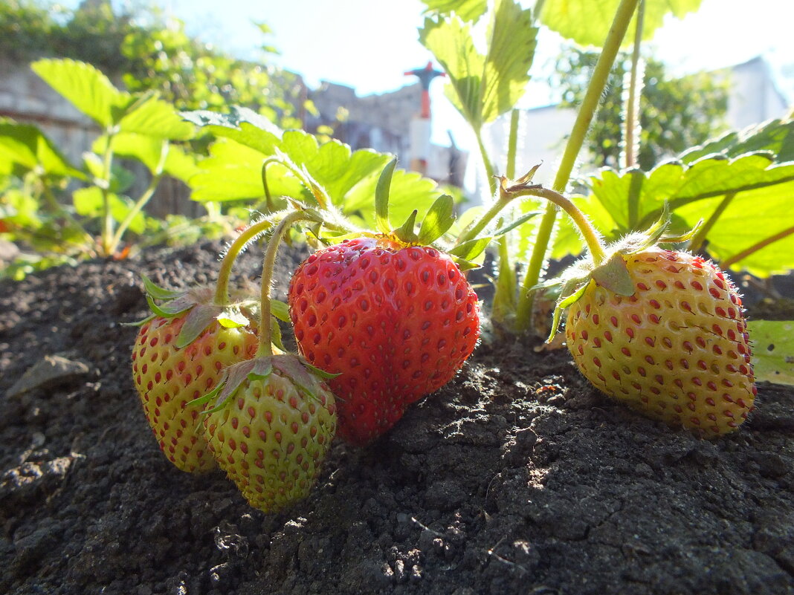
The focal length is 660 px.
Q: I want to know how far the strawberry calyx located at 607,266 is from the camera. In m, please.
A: Roughly 0.116 metres
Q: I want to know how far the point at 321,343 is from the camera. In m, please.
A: Roughly 0.114 metres
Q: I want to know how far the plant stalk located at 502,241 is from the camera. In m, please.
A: Roughly 0.162 metres
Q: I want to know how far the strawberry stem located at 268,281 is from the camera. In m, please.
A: Roughly 0.115 metres
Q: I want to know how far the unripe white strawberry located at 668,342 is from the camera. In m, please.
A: Roughly 0.109 metres
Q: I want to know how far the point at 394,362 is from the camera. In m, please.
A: Roughly 0.115 metres
